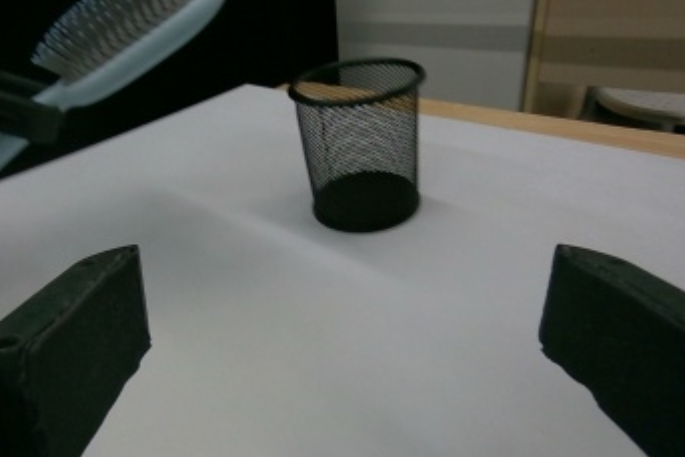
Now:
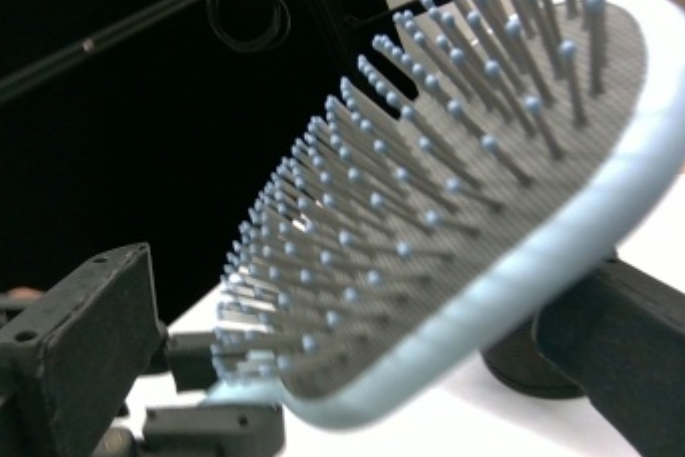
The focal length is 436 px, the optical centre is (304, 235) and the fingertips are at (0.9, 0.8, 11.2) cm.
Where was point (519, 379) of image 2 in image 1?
[333, 219]
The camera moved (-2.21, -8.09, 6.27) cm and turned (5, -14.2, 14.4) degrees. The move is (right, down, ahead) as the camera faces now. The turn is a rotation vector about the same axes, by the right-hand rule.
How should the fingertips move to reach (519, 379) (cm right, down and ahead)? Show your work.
In image 1: (333, 219)
Lens distortion: small
Corrected for the turn = (333, 219) rotated by (-5, 14.2, -14.4) degrees = (444, 236)
Shift in y = 236 - 379 = -143 px
Pixels from centre = 236 - 235 = 1 px
Depth = (focal length × move down - pixels from centre × move ahead) / shift = (436 × (-8.09) - 1 × 6.27) / (-143) = (-3527.24 - 6.27) / (-143) = -3533.51 / (-143) = 24.7 cm
Right of the camera ≈ 12.3 cm
Down from the camera ≈ 8.3 cm
From the fingertips = (right, down, depth) - fingertips = (12.3, 8.3, 24.7) - (0.9, 0.8, 11.2) = (11.4, 7.5, 13.5) cm
Between the fingers? no
